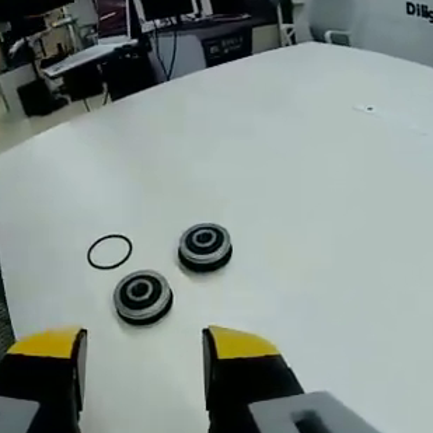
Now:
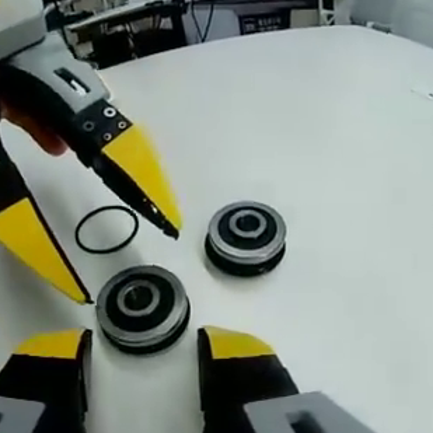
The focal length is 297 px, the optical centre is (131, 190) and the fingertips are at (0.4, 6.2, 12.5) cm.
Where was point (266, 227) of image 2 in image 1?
[217, 240]
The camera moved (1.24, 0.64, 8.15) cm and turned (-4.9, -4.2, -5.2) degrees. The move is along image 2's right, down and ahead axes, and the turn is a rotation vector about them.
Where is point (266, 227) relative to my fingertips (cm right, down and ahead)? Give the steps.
Same point in image 1: (217, 240)
Lens distortion: too large to triangulate
Estimated depth: about 14.0 cm
Right of the camera: about 6.9 cm
Down from the camera: about 1.9 cm
Offset = (right, down, depth) - fingertips = (6.9, 1.9, 14.0) - (0.4, 6.2, 12.5) = (6.5, -4.3, 1.5) cm
Between the fingers? no
